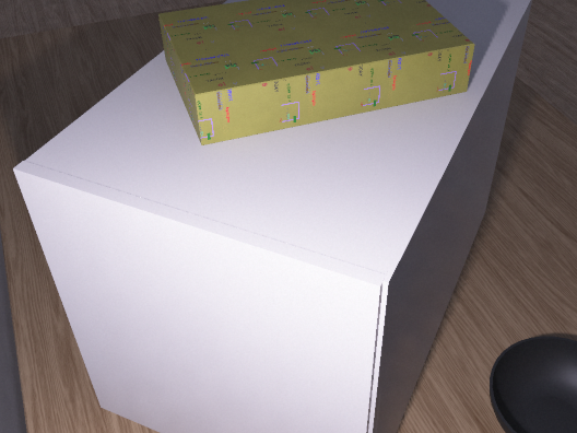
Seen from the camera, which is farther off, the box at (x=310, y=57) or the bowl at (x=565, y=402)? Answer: The bowl.
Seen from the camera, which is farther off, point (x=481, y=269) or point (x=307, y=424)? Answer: Point (x=481, y=269).
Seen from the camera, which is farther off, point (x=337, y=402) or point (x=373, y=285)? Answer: Point (x=337, y=402).
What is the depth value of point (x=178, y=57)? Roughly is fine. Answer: Around 0.56m.
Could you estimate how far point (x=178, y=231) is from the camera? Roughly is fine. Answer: Around 0.49m.
